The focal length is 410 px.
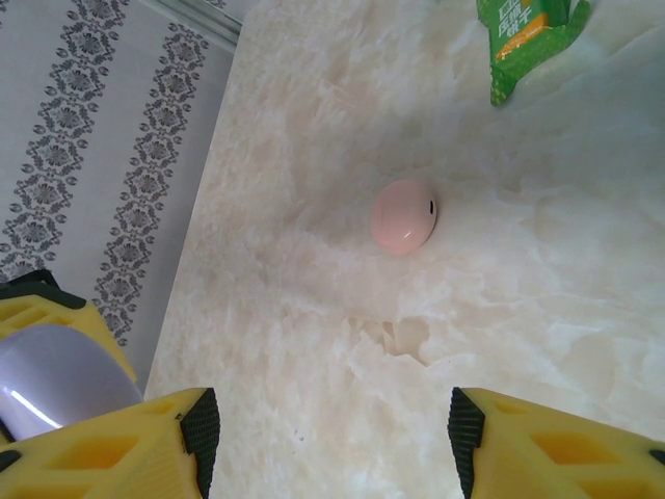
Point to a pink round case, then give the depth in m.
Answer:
(404, 215), 0.255 m

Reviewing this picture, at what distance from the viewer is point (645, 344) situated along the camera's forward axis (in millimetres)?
159

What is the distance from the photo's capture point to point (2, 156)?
57.4cm

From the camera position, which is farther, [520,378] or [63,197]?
[63,197]

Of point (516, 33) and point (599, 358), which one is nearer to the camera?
point (599, 358)

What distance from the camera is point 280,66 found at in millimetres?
523

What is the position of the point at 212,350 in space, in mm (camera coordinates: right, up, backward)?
(-143, -116, -487)

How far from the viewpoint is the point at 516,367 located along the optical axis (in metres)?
0.20

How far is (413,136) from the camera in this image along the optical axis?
294 mm

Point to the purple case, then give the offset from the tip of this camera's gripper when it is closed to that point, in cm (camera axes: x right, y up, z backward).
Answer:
(52, 379), offset (-6.3, 0.7, 0.4)

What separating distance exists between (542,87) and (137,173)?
2.087 feet

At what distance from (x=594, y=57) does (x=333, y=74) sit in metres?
0.26

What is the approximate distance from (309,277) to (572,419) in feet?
0.96

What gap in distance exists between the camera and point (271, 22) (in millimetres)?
586

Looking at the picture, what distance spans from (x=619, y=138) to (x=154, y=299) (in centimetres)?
69.9

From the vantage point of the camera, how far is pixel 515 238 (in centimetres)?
21.3

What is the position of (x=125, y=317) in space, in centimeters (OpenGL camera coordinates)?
(-35.0, -10.7, -68.6)

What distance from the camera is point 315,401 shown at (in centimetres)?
31.3

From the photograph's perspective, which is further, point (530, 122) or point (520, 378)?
point (530, 122)
